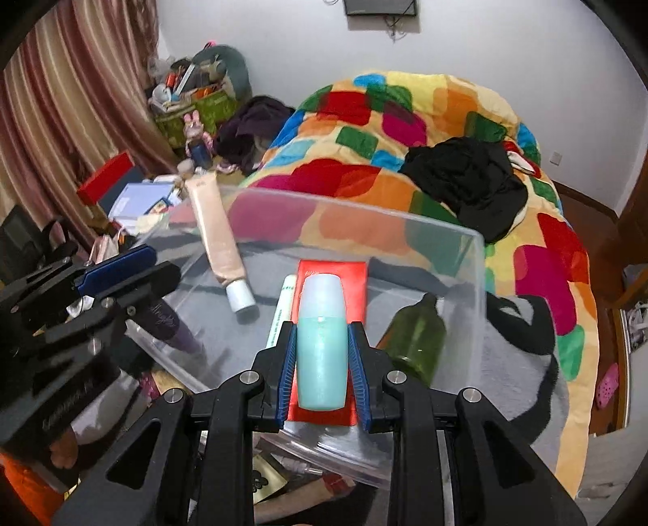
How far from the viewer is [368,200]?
0.389m

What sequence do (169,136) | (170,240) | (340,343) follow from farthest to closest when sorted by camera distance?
1. (169,136)
2. (170,240)
3. (340,343)

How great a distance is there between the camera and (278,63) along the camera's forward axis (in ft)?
4.036

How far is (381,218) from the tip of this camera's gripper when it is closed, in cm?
9.8

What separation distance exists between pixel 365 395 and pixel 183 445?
0.198 ft

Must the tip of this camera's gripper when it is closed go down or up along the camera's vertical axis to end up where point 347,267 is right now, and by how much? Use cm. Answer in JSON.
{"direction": "up", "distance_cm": 3.7}

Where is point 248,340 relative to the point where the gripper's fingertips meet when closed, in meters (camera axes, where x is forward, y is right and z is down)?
(0.065, -0.059, 0.022)

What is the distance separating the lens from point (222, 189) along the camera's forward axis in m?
0.227

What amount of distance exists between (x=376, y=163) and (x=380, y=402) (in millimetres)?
589

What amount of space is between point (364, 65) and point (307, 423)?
5.513 feet

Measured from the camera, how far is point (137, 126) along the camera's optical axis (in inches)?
46.29

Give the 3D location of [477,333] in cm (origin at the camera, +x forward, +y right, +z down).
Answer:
(10.3, 7.8, 3.2)

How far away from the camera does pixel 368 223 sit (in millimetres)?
185

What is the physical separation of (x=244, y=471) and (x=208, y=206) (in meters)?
0.219

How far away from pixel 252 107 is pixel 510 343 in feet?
3.487

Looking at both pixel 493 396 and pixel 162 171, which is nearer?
pixel 493 396

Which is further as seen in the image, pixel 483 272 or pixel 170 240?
pixel 170 240

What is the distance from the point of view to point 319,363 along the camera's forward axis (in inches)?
4.25

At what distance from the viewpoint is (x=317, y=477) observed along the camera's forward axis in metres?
0.115

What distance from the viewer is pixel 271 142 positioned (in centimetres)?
80.5

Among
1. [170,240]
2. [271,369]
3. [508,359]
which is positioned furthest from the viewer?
[170,240]

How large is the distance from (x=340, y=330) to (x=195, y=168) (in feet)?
3.584

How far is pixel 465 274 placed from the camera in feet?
0.499

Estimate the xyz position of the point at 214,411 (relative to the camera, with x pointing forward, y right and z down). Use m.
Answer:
(0.060, -0.031, 0.042)

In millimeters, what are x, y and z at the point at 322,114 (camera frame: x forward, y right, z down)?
(618, 10, -439)

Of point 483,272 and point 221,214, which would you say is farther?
point 221,214

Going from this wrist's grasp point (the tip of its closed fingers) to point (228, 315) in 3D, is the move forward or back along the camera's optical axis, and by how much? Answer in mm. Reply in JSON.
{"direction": "forward", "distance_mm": 83}
